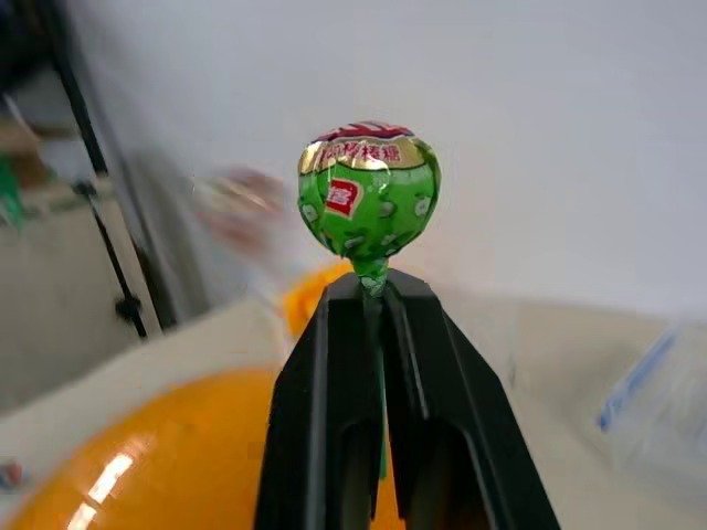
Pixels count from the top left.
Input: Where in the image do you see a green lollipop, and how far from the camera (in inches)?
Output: (368, 201), 3.1 inches
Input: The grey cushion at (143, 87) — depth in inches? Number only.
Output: Grey cushion not found.
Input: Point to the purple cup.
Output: Not in the image.
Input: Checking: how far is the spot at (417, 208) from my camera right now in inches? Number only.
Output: 3.2
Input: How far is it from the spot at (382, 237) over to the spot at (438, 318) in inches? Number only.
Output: 0.7
